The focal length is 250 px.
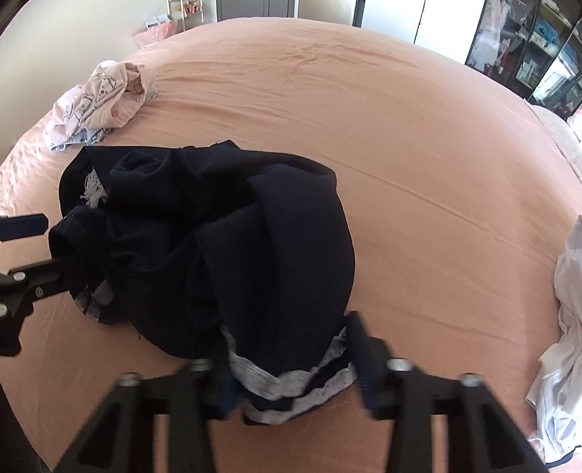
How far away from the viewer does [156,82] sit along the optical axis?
34.3 cm

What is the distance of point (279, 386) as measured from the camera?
0.248 feet

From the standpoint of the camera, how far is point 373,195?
0.608ft

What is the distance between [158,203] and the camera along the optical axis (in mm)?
122

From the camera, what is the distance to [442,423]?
3.59 inches

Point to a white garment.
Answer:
(577, 335)

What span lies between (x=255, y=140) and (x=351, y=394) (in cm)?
21.7

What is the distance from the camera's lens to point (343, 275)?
0.319 ft

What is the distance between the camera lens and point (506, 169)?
0.232 metres

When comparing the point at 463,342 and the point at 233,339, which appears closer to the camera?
the point at 233,339

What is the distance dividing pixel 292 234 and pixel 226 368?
54 mm

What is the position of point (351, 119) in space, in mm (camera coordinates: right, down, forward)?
(66, -132, 251)

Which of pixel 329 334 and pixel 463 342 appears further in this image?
pixel 463 342

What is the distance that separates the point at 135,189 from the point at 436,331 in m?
0.194

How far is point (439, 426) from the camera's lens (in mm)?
91

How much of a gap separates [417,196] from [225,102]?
246 mm

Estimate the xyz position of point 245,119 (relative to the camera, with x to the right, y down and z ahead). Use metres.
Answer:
(-0.050, -0.127, 0.244)

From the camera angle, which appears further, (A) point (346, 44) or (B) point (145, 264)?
(A) point (346, 44)
